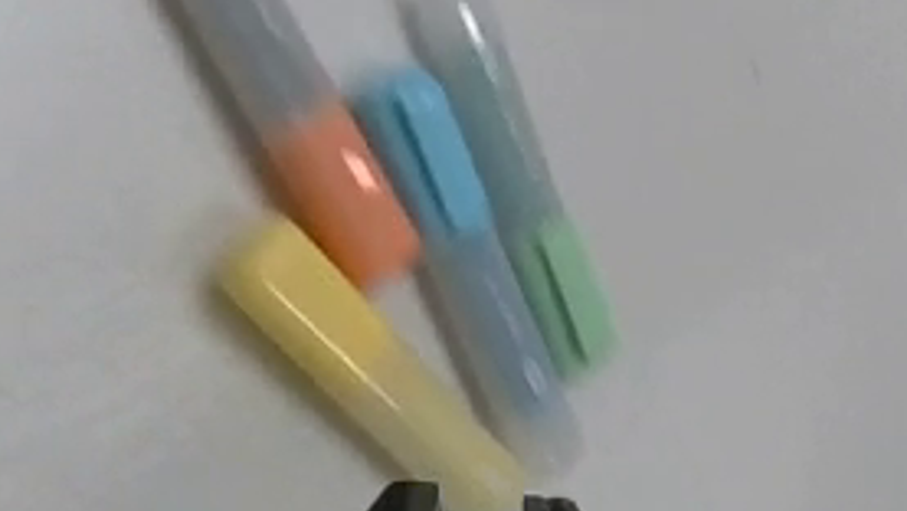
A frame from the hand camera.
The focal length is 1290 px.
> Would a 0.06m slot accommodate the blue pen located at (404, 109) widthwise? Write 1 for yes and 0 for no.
1
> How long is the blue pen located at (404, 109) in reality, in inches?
5
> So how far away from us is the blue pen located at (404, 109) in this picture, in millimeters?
325
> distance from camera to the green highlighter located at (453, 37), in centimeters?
35
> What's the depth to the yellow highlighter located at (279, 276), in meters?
0.30
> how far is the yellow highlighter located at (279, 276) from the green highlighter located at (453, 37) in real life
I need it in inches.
4
